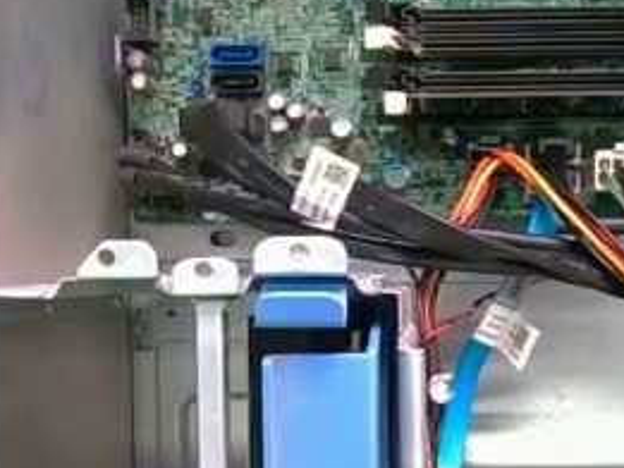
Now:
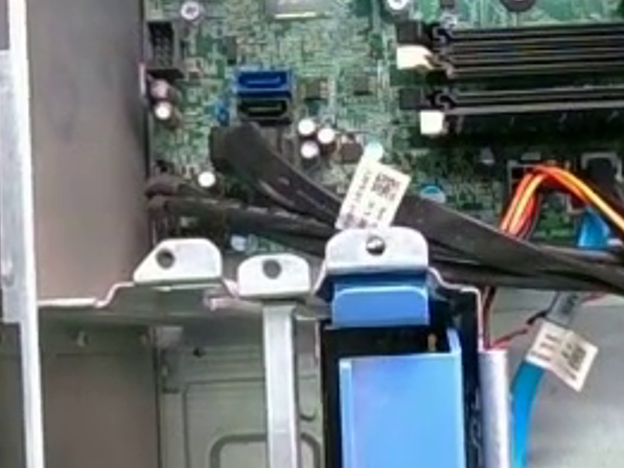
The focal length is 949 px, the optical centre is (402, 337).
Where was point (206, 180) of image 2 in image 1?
[179, 150]
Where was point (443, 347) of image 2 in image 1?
[363, 346]
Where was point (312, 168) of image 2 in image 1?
[281, 142]
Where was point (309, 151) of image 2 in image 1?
[278, 125]
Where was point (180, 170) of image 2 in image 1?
[155, 138]
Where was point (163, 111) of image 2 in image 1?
[139, 81]
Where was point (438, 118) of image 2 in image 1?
[402, 99]
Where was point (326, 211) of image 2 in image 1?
[282, 194]
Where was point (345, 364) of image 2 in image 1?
[267, 361]
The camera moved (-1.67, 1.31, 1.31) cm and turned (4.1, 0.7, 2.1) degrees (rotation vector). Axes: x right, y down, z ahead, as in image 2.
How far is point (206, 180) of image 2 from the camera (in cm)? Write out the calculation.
Same point in image 1: (179, 150)
Lens distortion: small
Without the rotation = (179, 150) rotated by (-4.1, -0.7, -2.1) degrees = (164, 228)
Shift in y = 228 - 180 = 48 px
Pixels from centre = 228 - 337 = -109 px
Depth = (focal length × move down - pixels from centre × move ahead) / shift = (949 × 1.31 - (-109) × 1.31) / 48 = (1243.19 - (-142.79)) / 48 = 1385.98 / 48 = 28.9 cm
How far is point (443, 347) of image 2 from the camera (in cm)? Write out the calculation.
Same point in image 1: (363, 346)
Lens distortion: small
Without the rotation = (363, 346) rotated by (-4.1, -0.7, -2.1) degrees = (353, 416)
Shift in x = 353 - 443 = -90 px
Pixels from centre = 353 - 402 = -49 px
Depth = (focal length × move right - pixels from centre × move ahead) / shift = (949 × (-1.67) - (-49) × 1.31) / (-90) = (-1584.83 - (-64.19)) / (-90) = -1520.64 / (-90) = 16.9 cm
